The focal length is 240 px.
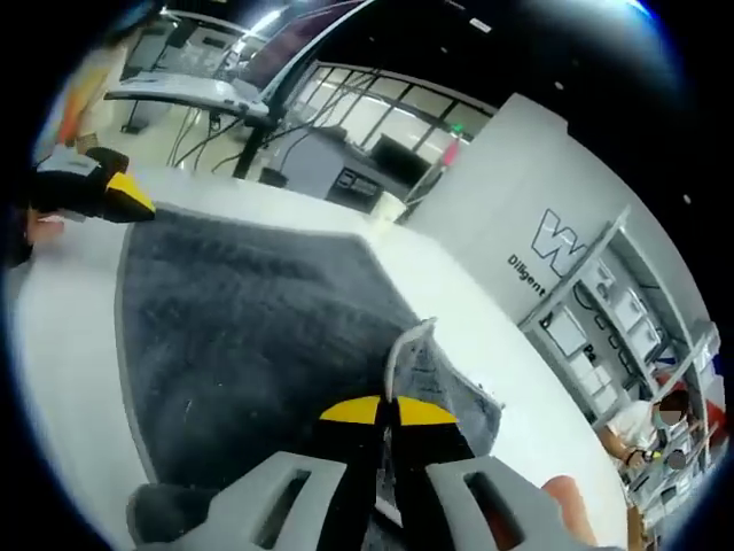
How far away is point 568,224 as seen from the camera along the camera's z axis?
1.900 meters

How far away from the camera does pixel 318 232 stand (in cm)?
34.7

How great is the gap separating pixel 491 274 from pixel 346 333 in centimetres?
251.8

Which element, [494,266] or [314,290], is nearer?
[314,290]

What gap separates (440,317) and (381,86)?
502.1cm

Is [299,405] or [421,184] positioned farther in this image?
[421,184]

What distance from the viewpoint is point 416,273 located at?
0.513 m

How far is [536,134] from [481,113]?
1.205 meters

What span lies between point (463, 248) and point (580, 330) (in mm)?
1516

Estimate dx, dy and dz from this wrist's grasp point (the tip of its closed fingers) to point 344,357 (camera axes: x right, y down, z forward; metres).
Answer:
(-0.044, 0.008, 0.081)

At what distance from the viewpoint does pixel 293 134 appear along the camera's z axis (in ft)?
6.717

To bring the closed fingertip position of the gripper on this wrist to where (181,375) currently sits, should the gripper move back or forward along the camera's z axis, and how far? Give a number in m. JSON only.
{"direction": "back", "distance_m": 0.024}

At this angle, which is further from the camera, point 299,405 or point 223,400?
point 299,405

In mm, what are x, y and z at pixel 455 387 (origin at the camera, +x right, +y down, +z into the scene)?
(86, 116, 253)

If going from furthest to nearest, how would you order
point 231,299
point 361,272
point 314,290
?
point 361,272, point 314,290, point 231,299

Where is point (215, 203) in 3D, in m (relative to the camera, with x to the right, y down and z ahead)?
(-0.220, -0.109, 0.251)

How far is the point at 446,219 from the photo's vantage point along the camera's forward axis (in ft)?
8.379

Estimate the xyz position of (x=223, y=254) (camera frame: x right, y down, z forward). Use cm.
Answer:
(-15.3, -3.1, 19.6)

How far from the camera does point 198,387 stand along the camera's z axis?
0.108 m

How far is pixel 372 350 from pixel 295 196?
346 mm

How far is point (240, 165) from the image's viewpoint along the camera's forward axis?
1.404 feet

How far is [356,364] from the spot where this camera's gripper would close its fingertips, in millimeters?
91

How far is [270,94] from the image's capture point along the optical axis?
0.243 m

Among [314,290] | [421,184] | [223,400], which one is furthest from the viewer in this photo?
[421,184]

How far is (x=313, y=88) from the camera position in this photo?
415.3cm

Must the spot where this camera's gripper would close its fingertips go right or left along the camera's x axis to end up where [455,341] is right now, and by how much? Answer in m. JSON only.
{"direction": "right", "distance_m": 0.113}

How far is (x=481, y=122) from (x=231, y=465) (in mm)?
3894
